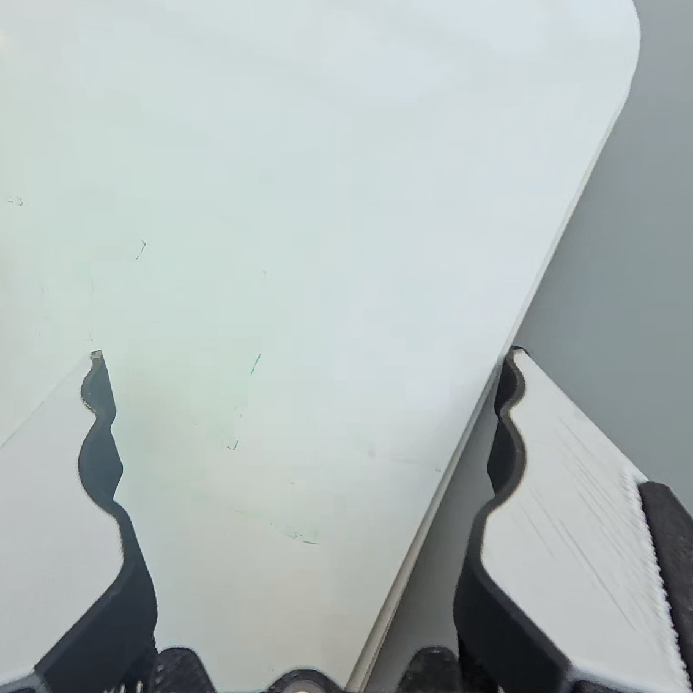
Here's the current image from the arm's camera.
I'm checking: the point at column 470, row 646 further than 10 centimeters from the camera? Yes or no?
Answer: No.
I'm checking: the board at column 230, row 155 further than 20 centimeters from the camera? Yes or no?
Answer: No.
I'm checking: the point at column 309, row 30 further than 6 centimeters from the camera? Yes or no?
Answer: Yes.
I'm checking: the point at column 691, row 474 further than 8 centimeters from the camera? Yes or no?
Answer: Yes.
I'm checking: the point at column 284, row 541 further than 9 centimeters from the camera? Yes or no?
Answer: Yes.
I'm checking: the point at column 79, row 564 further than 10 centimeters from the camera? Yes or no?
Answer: No.
